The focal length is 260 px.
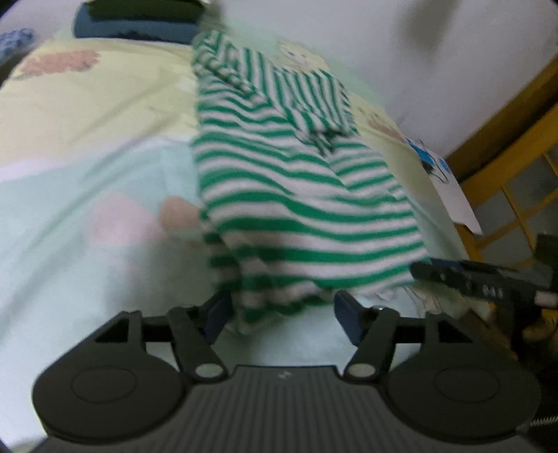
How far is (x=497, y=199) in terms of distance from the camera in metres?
1.154

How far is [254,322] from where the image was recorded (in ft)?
0.542

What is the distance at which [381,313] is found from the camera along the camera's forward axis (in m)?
0.093

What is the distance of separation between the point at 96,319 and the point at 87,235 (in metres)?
0.061

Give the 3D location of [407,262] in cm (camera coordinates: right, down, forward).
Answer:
(13.1, 3.3, 25.7)

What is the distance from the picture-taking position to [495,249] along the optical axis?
1.188m

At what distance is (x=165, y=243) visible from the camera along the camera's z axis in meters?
0.176

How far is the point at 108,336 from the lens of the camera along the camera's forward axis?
72 millimetres

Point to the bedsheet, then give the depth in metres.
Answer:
[87,146], 0.171 metres

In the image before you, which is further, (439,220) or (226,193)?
(439,220)

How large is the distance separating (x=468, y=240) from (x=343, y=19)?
4.616 ft

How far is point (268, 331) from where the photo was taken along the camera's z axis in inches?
6.90

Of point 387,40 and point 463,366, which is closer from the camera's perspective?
point 463,366

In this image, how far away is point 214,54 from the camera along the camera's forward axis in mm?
271

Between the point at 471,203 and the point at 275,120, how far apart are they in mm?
1584

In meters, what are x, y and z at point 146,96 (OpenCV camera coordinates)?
(-0.156, -0.153, 0.232)

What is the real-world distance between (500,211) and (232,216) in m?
1.642

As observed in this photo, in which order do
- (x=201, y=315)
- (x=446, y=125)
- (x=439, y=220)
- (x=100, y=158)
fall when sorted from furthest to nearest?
(x=446, y=125)
(x=439, y=220)
(x=100, y=158)
(x=201, y=315)
